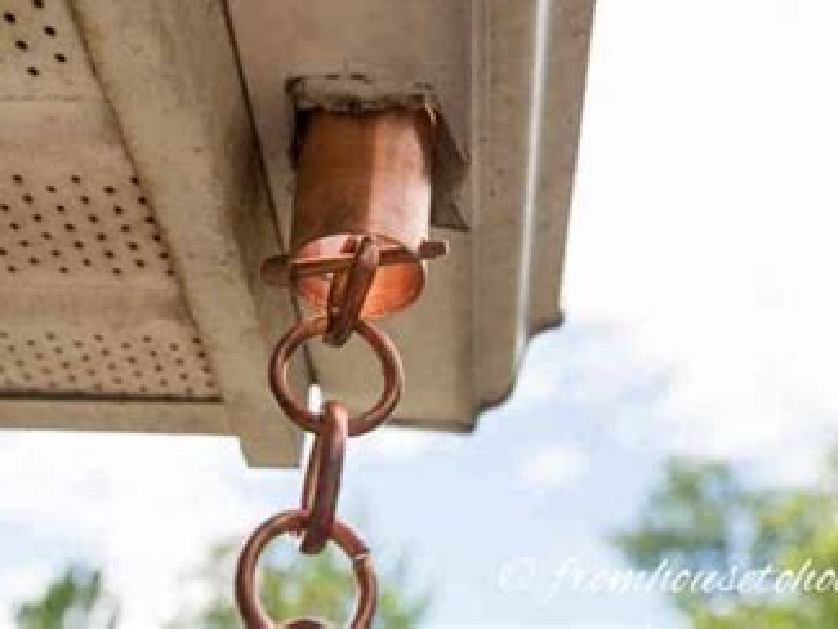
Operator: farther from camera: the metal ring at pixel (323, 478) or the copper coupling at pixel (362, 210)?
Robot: The copper coupling.
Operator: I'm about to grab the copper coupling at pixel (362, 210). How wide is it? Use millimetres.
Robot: 47 mm.
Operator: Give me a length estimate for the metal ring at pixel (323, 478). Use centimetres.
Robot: 4.3 cm.
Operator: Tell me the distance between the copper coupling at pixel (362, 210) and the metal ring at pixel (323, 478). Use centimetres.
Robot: 12.8 cm.
